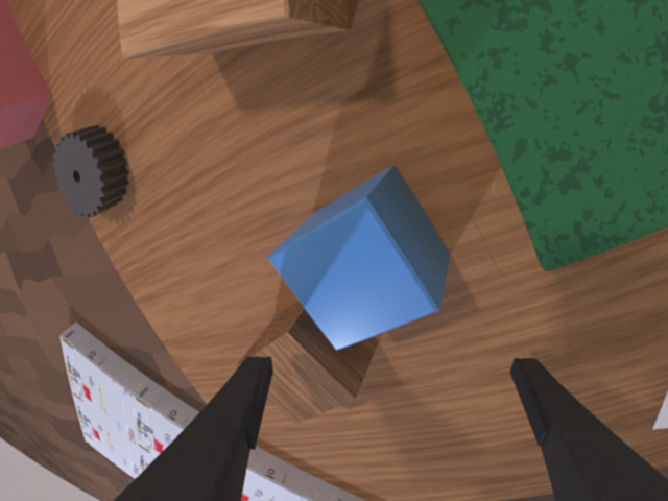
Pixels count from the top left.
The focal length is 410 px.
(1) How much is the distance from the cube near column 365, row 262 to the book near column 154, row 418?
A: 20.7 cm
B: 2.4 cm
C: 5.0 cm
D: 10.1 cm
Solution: A: 20.7 cm
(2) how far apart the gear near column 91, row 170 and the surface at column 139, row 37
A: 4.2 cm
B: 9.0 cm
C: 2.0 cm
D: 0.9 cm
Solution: B: 9.0 cm
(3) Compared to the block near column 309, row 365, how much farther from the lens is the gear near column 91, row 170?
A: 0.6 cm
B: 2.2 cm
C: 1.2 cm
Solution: B: 2.2 cm
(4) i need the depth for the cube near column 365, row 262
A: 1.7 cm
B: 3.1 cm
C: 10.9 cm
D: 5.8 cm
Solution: C: 10.9 cm
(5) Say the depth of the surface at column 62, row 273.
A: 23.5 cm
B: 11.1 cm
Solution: A: 23.5 cm
